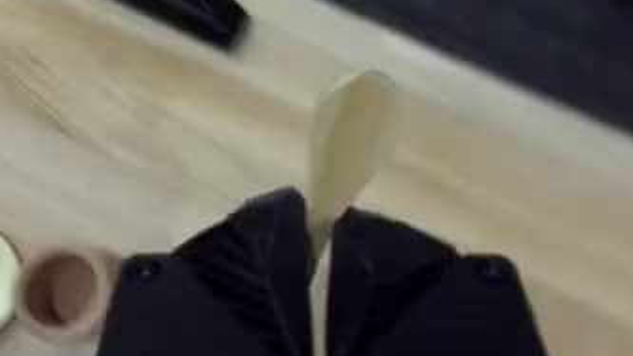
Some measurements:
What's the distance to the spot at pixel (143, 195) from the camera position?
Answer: approximately 49.3 centimeters
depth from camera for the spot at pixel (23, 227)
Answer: approximately 47.9 centimeters
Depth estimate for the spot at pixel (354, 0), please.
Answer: approximately 142.4 centimeters
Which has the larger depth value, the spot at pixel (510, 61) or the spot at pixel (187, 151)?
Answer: the spot at pixel (510, 61)
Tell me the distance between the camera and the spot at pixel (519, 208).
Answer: approximately 52.0 centimeters
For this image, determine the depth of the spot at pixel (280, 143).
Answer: approximately 51.2 centimeters
